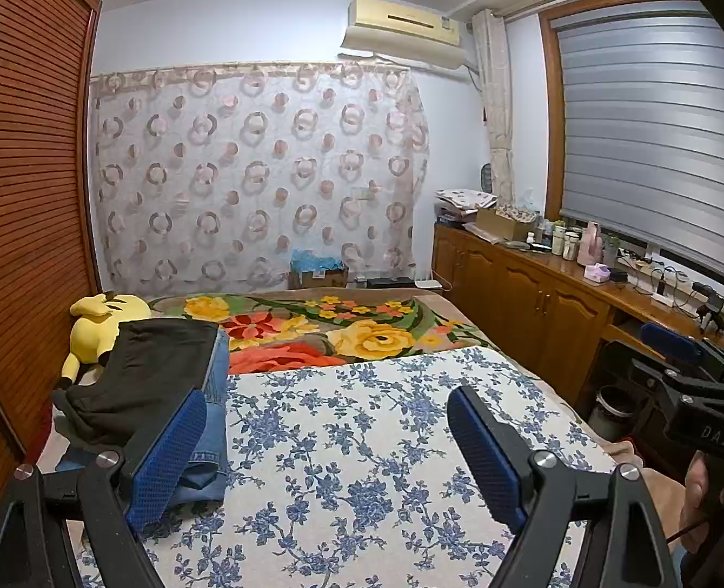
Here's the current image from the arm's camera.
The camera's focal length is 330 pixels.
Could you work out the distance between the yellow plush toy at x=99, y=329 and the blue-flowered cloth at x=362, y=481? approximately 85.2 centimetres
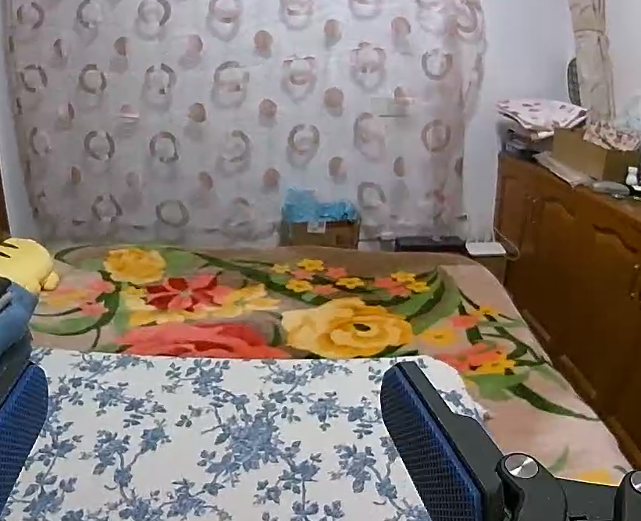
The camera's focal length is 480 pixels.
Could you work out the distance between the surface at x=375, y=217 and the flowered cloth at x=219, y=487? approximately 189.9 centimetres
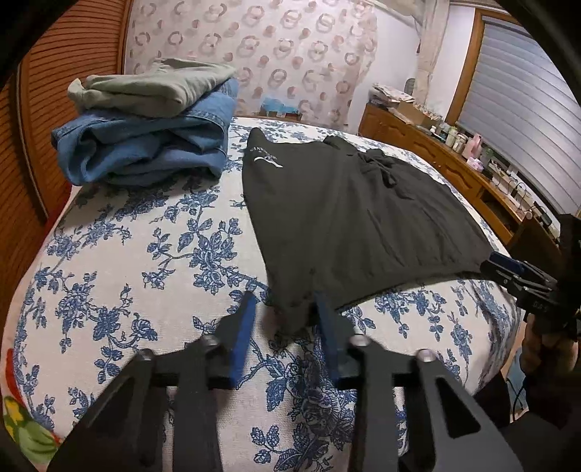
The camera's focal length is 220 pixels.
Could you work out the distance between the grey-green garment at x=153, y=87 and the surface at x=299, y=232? approximately 16.1 centimetres
